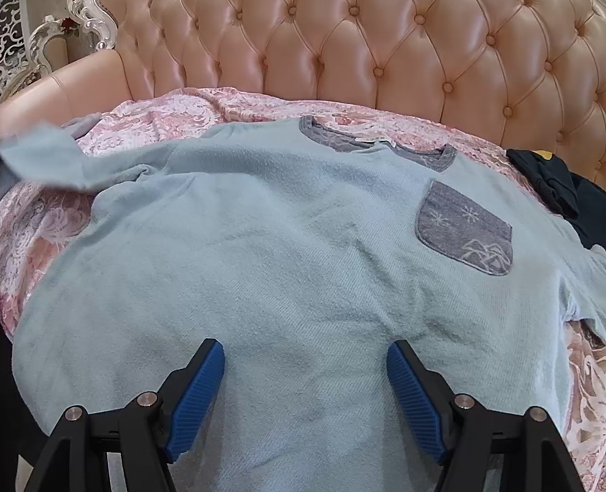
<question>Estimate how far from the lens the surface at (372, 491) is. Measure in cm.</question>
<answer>About 7.5 cm.</answer>
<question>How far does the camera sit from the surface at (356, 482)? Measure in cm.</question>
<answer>About 7.9 cm.</answer>
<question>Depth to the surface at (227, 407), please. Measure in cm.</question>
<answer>About 10.3 cm.</answer>
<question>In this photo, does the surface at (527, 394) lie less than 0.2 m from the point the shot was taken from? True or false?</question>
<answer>True.</answer>
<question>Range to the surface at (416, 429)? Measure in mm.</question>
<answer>About 75 mm.</answer>
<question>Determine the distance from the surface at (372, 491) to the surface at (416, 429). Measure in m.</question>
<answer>About 0.036 m.</answer>
